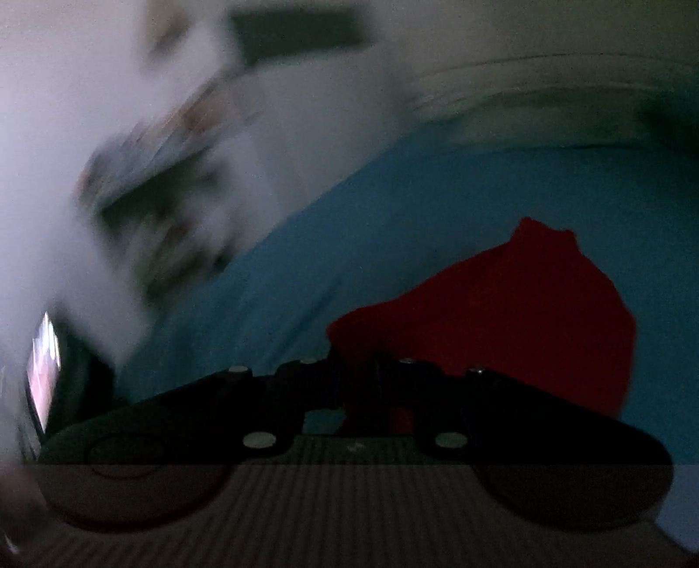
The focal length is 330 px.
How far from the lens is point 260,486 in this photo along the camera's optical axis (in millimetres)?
47

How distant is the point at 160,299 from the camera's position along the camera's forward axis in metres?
1.052

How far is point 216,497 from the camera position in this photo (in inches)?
1.69

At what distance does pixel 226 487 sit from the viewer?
0.045m

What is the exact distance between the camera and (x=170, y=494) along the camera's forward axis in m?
0.041

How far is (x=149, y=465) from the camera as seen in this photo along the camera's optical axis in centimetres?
4.6

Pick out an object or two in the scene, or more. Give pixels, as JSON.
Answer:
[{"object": "lit screen", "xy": [44, 367]}, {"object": "red garment", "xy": [516, 315]}, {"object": "blue sheet", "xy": [437, 196]}]

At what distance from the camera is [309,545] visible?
0.037m

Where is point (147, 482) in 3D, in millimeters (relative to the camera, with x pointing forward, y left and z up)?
(42, 38, -36)

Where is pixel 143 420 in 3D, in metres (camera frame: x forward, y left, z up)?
(0.058, 0.049, -0.031)

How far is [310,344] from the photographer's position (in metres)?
0.334

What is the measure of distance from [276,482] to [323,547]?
0.015 meters
